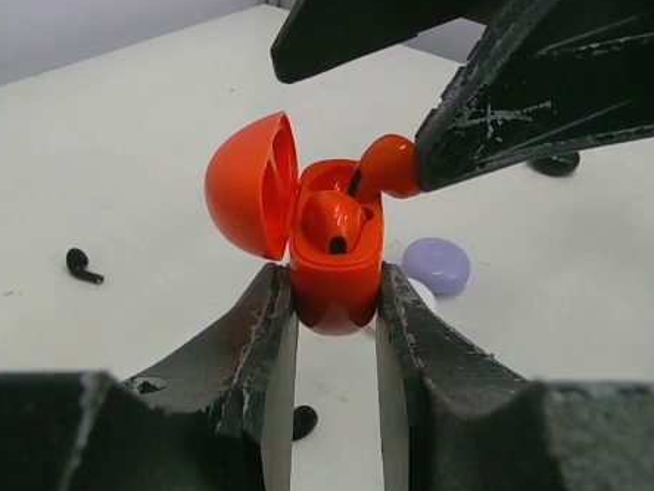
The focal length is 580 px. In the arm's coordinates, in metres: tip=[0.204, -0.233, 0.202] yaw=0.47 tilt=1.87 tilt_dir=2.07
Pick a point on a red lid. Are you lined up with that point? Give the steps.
Red lid: at (251, 186)
Where the gripper would land if lowered vertically: (338, 277)
Gap right in the picture: about -0.020 m
Gap up in the picture: about -0.013 m (measured in the arm's xy plane; from this camera angle, the point appears above the landing spot)
Picture right, in the arm's axes = (cos(yaw), sin(yaw)) = (cos(0.47), sin(0.47)) = (0.892, 0.453)
Picture up, in the arm's axes = (-sin(yaw), cos(yaw)) = (-0.453, 0.892)
Move = gap right * picture right + gap up * picture up = -0.020 * (0.892, 0.453) + (-0.013) * (-0.453, 0.892) = (-0.012, -0.021) m
Target = tip + move = (0.204, -0.233) + (-0.012, -0.021) = (0.192, -0.254) m
Distance to move = sqrt((-0.012)^2 + (-0.021)^2) = 0.024 m
Lined up (within 0.02 m)? 0.024 >= 0.02, so no
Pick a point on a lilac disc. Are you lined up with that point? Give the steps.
Lilac disc: at (433, 261)
Where the gripper would land if lowered vertically: (338, 277)
Gap right in the picture: about 0.076 m
Gap up in the picture: about 0.209 m
Picture right, in the arm's axes = (cos(yaw), sin(yaw)) = (cos(0.47), sin(0.47)) = (0.892, 0.453)
Picture up, in the arm's axes = (-sin(yaw), cos(yaw)) = (-0.453, 0.892)
Move = gap right * picture right + gap up * picture up = 0.076 * (0.892, 0.453) + 0.209 * (-0.453, 0.892) = (-0.027, 0.221) m
Target = tip + move = (0.204, -0.233) + (-0.027, 0.221) = (0.177, -0.012) m
Distance to move = sqrt((-0.027)^2 + 0.221^2) = 0.223 m
Lined up (within 0.02 m)? 0.223 >= 0.02, so no
